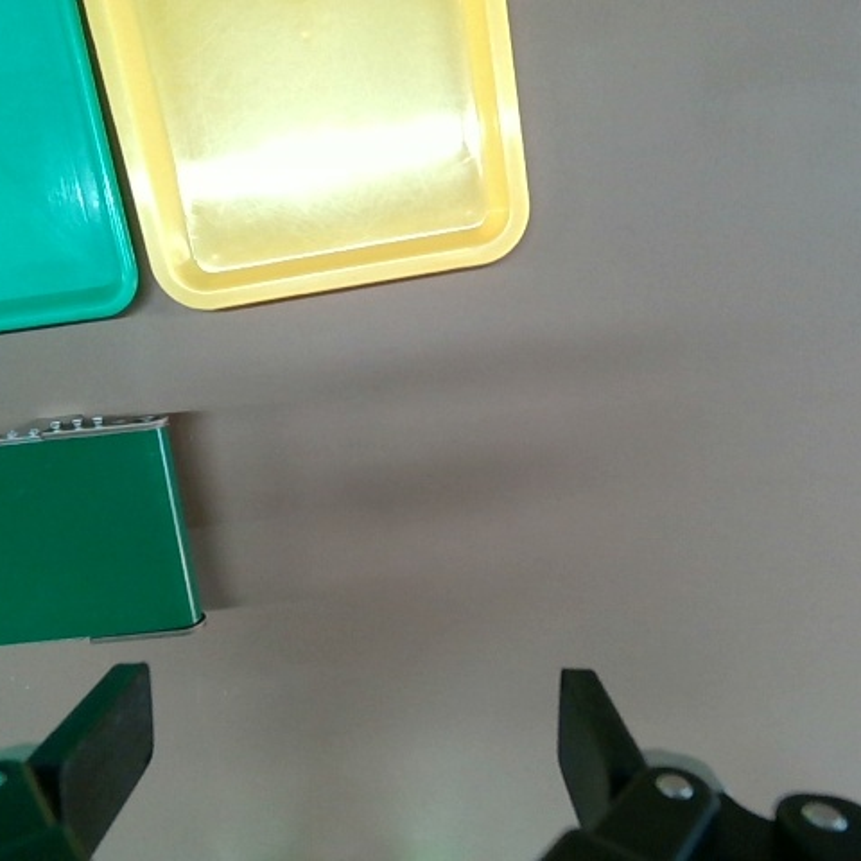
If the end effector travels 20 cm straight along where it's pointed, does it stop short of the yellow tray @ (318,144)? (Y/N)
Y.
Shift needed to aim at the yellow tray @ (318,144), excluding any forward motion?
Jog 4.9 cm to the left and 22.3 cm up.
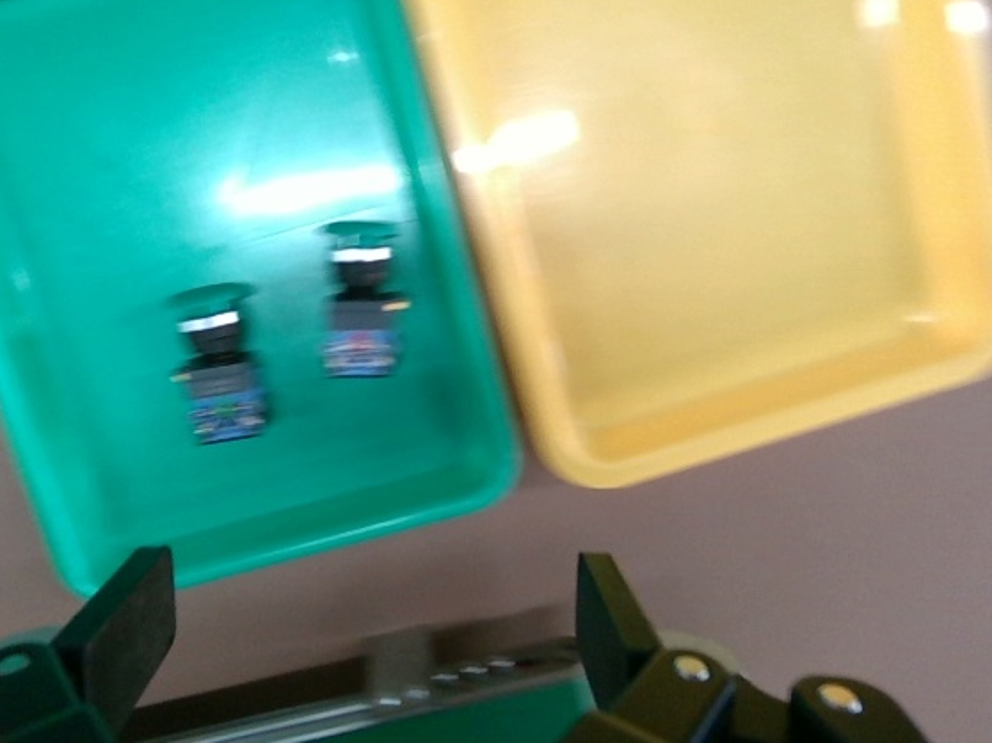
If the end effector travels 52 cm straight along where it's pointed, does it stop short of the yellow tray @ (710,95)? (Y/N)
N.
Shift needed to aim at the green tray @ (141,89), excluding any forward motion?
Jog 13.4 cm to the left and 15.5 cm up.
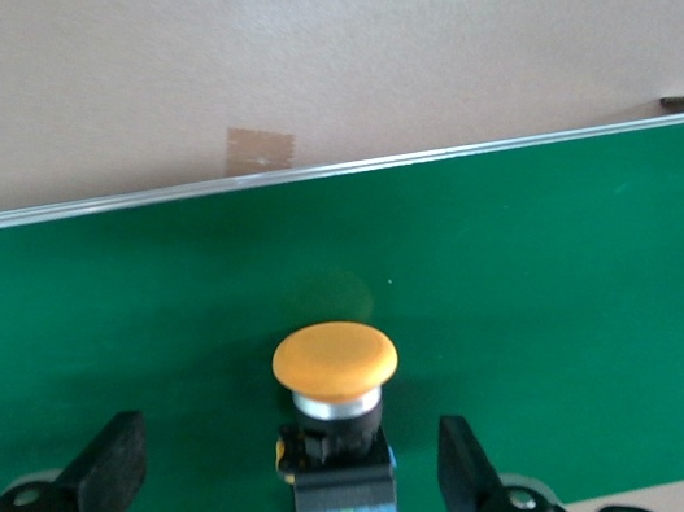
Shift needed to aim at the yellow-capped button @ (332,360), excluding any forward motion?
Jog 1.2 cm to the right and 2.4 cm up.
